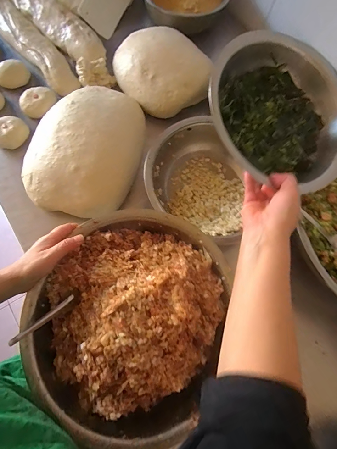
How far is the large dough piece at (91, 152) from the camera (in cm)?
59.0
